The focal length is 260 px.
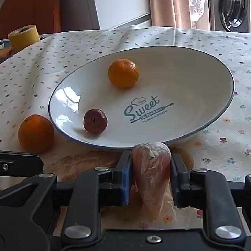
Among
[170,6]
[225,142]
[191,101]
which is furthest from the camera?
[170,6]

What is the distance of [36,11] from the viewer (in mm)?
1123

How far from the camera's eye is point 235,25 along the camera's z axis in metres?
1.773

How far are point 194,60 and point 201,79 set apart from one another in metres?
0.035

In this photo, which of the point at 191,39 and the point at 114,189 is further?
the point at 191,39

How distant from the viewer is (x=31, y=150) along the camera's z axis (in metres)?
0.271

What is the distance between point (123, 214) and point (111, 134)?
10.3 cm

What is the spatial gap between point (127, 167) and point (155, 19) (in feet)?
4.188

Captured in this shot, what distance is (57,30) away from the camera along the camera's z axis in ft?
3.601

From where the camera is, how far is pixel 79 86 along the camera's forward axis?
1.097 feet

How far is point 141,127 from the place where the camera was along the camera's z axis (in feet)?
0.910

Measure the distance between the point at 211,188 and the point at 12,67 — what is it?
525mm

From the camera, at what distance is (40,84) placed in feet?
1.271

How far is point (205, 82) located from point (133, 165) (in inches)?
8.04

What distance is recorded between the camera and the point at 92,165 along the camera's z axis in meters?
0.252

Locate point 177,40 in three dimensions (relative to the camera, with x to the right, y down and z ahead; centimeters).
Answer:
(10.1, -16.5, 47.2)

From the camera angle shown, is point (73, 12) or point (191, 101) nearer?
point (191, 101)

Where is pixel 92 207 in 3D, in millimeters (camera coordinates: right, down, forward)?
(-10, 24, 72)

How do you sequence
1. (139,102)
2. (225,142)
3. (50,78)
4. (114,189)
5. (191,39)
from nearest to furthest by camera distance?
(114,189)
(225,142)
(139,102)
(50,78)
(191,39)

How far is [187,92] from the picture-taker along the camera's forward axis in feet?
0.996

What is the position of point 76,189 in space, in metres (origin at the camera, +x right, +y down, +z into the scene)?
(-0.016, 0.021, 0.083)

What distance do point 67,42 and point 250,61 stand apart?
41.8 centimetres
